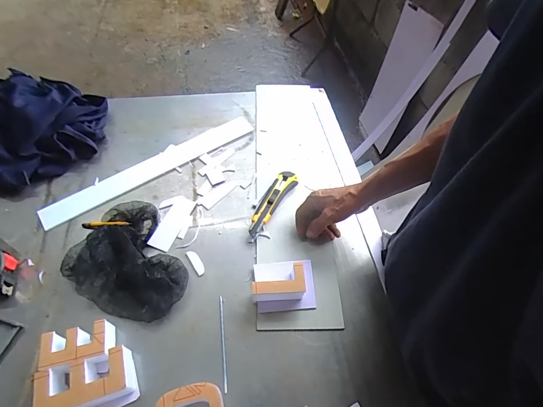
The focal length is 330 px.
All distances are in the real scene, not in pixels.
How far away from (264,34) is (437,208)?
262.1 cm

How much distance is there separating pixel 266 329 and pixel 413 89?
4.206 ft

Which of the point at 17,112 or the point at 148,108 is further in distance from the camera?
the point at 148,108

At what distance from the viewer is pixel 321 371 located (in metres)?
0.48

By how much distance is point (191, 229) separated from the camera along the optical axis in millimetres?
601

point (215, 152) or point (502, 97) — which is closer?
point (502, 97)

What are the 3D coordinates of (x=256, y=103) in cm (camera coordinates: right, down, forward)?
(-3.8, -24.5, 80.5)

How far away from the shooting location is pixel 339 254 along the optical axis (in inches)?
23.17

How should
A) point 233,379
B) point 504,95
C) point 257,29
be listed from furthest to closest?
point 257,29 → point 233,379 → point 504,95

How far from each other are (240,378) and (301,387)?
89mm

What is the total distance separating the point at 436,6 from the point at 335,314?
4.524 ft

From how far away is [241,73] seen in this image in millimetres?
2167

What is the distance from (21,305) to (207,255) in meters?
0.30

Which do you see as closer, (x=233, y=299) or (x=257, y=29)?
(x=233, y=299)

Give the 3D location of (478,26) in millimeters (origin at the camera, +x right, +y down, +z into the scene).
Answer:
(733, -629, 1158)

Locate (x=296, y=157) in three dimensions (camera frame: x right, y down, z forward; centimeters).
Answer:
(5.5, -9.9, 70.7)

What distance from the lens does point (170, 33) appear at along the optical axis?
2379mm

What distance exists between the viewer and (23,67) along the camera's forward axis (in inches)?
83.86

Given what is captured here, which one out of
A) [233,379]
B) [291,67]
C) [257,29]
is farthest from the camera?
[257,29]

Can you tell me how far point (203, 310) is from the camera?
52.0 centimetres

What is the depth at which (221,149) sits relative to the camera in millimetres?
715

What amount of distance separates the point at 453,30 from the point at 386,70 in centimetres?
49.8

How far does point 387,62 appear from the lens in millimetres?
1688
